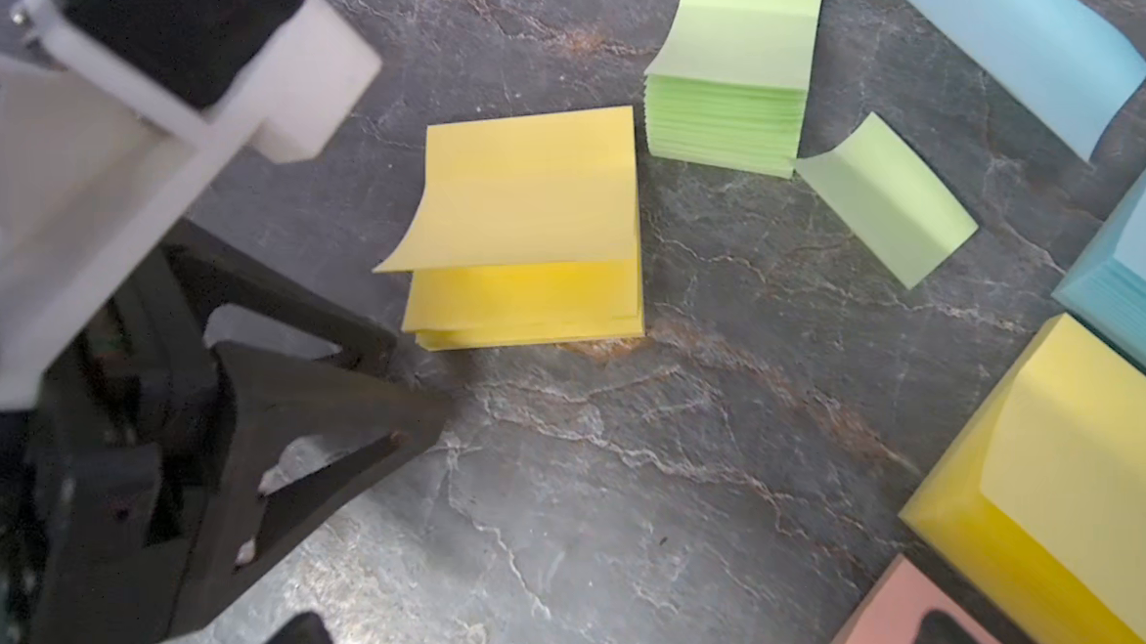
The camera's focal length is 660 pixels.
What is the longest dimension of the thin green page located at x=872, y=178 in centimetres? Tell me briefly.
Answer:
Looks like 5.0 cm.
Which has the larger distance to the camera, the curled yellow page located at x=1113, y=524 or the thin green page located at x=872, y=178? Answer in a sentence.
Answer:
The thin green page is the more distant one.
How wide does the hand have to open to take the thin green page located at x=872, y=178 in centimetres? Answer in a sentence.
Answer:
My estimate is 3.3 cm.
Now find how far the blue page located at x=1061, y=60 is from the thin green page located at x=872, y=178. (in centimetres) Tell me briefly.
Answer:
~7.6 cm
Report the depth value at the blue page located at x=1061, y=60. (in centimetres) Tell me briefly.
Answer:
Roughly 22.8 cm from the viewpoint.
